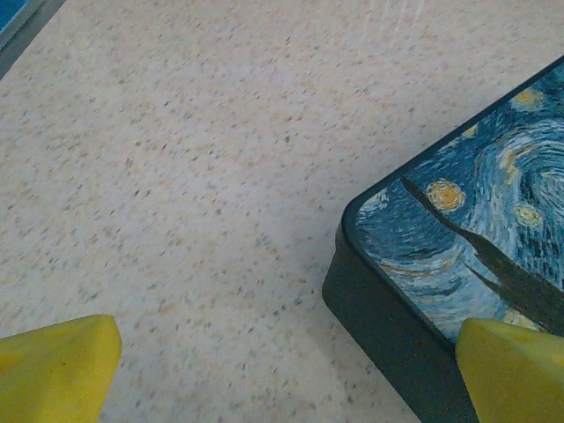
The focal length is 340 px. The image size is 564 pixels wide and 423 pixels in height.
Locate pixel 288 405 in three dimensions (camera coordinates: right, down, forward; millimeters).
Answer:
(3, 86, 151)

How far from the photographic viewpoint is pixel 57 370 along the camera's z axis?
70 mm

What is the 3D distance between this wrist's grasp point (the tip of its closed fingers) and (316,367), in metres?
0.078

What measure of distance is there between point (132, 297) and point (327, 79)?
0.669ft

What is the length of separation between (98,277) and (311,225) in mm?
119

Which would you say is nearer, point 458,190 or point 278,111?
point 458,190

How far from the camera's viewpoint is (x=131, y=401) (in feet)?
0.494

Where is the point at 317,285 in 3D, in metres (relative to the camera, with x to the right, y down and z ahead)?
(0.019, 0.039, 0.180)

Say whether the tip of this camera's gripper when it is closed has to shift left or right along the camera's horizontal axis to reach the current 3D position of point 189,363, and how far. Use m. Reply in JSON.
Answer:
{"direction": "left", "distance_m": 0.045}

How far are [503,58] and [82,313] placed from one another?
35.4 centimetres

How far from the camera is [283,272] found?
183mm

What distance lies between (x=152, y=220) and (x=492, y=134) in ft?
0.571

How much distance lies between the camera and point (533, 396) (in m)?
0.066

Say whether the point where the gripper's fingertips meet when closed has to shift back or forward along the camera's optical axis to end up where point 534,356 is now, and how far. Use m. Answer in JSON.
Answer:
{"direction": "back", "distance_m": 0.025}

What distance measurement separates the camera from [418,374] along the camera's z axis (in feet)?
0.393

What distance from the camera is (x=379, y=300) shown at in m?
0.112

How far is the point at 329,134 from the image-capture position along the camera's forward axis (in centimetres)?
23.5

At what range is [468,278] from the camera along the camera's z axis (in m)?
0.103

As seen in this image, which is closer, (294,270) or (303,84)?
(294,270)

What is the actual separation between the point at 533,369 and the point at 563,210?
0.077 metres

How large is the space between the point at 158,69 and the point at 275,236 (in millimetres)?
173

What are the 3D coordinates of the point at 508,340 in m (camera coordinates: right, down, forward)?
(0.050, 0.028, 0.075)

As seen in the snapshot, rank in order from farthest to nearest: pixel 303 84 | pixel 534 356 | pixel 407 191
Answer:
pixel 303 84
pixel 407 191
pixel 534 356

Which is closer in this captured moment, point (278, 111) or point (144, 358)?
point (144, 358)

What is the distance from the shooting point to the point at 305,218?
200 mm

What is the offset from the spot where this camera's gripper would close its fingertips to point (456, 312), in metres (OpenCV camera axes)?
(0.048, -0.005, 0.004)

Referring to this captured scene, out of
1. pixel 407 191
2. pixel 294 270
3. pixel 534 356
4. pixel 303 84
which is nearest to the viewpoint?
pixel 534 356
